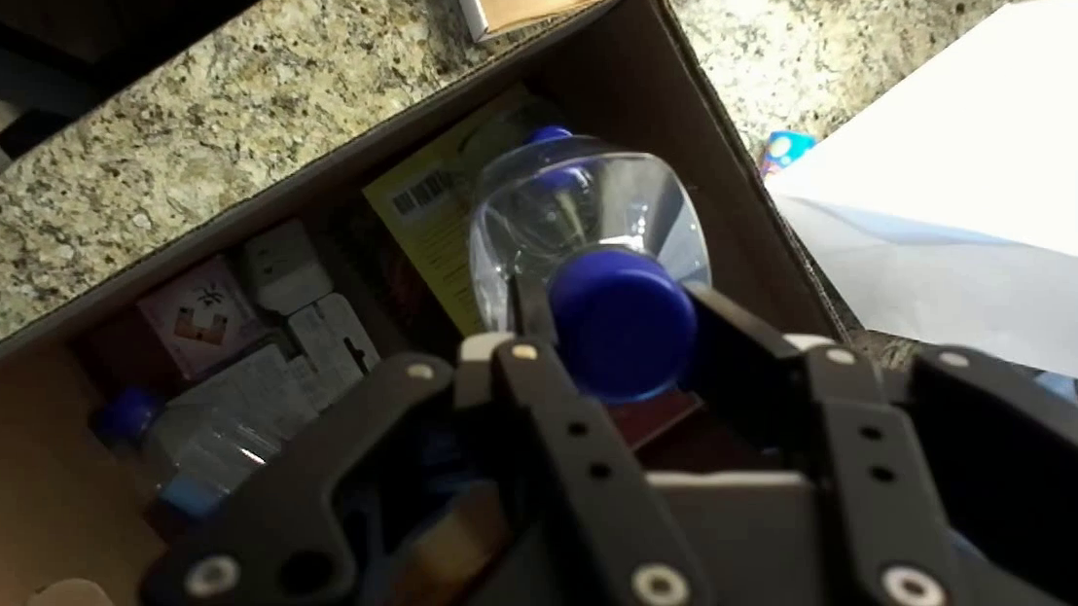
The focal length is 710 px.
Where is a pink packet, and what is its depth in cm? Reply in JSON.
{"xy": [200, 320], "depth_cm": 46.5}
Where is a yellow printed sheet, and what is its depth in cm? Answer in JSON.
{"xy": [431, 226], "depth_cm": 50.9}
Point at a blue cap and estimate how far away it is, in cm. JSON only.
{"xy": [622, 325], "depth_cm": 15.5}
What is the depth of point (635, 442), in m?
0.574
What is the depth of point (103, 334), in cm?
50.9
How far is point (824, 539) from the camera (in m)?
0.081
